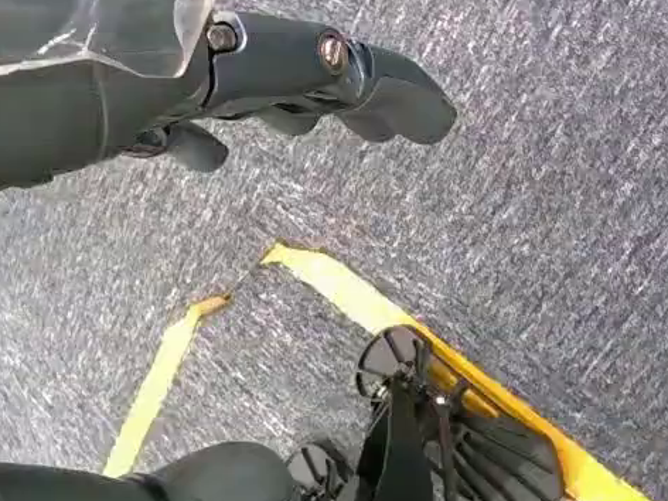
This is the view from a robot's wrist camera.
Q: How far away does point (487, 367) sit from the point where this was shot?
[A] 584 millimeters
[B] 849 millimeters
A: [A] 584 millimeters
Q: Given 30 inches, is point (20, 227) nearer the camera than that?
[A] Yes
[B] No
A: [B] No
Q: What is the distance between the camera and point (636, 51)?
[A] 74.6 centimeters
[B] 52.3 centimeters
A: [B] 52.3 centimeters
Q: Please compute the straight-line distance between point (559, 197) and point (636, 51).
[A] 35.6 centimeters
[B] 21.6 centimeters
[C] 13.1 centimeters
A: [C] 13.1 centimeters
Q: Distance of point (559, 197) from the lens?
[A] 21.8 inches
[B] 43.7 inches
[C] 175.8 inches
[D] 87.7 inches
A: [A] 21.8 inches
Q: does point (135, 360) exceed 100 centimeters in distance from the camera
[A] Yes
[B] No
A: [B] No
